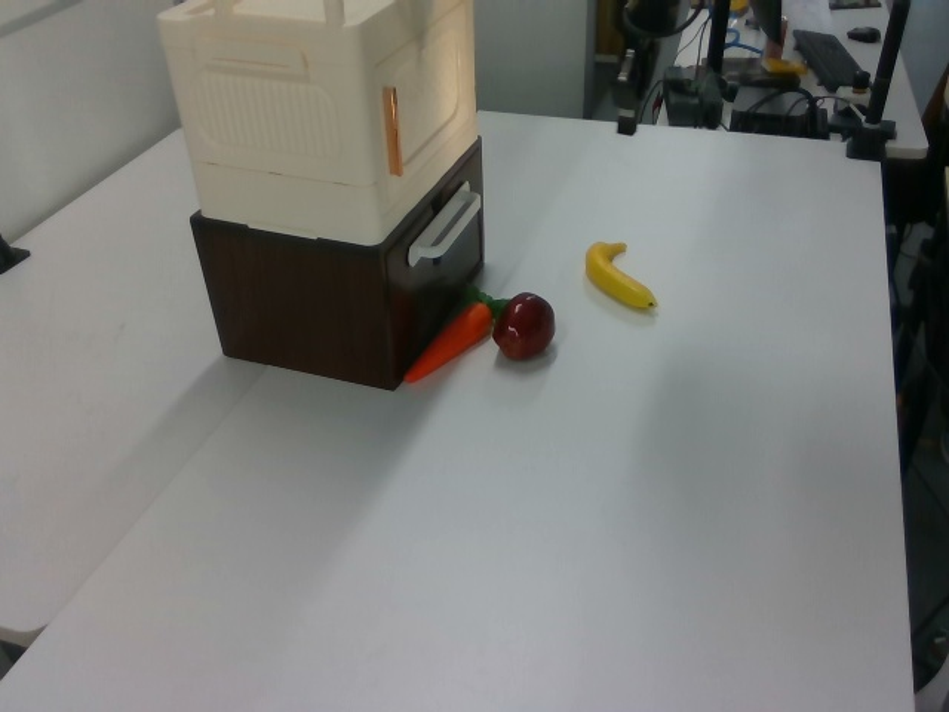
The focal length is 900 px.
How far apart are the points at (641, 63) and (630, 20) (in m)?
0.05
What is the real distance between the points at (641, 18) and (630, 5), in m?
0.02
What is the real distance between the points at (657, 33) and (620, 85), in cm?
6.5
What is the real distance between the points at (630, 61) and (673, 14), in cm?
6.4
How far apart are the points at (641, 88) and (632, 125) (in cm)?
5.3
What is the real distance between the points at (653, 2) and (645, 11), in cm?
1.2
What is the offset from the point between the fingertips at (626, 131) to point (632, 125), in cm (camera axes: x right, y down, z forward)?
0.5, -0.3, -1.4
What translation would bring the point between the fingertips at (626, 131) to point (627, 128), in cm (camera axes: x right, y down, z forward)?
-0.1, 0.1, -1.7
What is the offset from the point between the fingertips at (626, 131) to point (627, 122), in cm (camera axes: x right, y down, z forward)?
-0.2, -0.5, -2.2
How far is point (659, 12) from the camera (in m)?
0.95
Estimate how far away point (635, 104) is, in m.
1.02
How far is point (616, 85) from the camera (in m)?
0.99
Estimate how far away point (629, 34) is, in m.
0.97
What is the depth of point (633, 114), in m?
1.06
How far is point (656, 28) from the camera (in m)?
0.96
